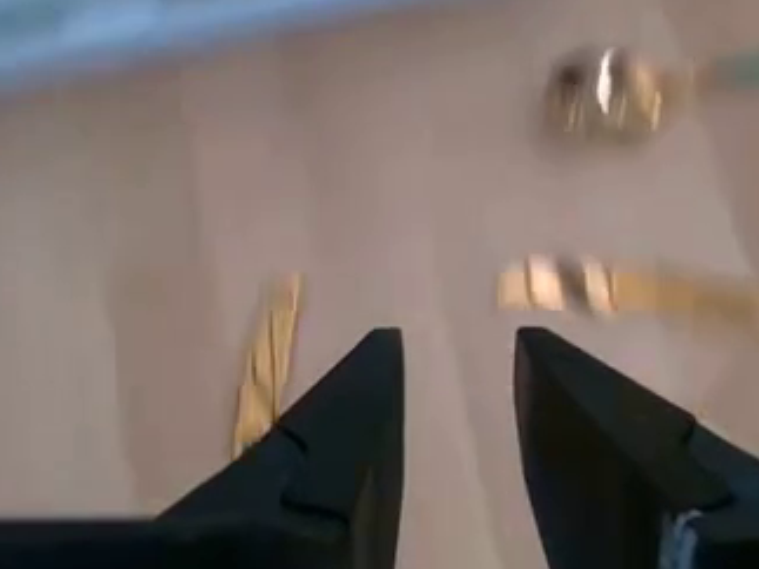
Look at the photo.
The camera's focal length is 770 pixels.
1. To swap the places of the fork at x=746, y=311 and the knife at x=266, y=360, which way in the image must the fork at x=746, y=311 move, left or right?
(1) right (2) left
(2)
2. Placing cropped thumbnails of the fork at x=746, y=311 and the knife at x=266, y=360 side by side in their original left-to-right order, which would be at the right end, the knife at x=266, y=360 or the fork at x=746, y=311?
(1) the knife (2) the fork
(2)
